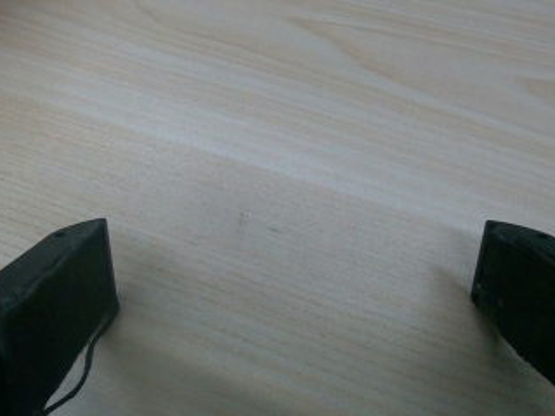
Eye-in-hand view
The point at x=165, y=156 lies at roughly 4.6 in from the camera.
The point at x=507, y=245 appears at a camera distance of 3.0 in.
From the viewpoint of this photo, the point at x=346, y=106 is 5.1 in away.
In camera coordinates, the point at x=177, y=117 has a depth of 4.9 in.
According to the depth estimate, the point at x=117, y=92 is 5.0 in from the camera.
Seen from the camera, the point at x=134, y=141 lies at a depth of 4.7 in.
